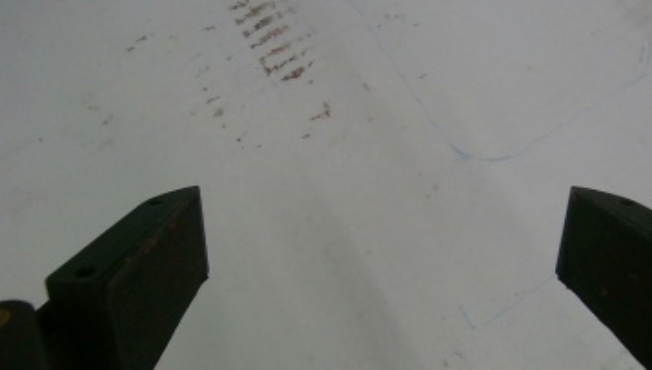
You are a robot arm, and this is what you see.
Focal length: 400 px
The spot at pixel 190,212 or the spot at pixel 224,48, farther from camera?
The spot at pixel 224,48
What depth would a depth sensor at the camera report for the spot at pixel 190,110? Roughly is fine.
10 inches
farther from camera: the spot at pixel 168,62 than the spot at pixel 332,305? Return a boolean.
True
What's the length of the vector from the spot at pixel 168,62 to the spot at pixel 332,232? Roughly is fine.
6 inches
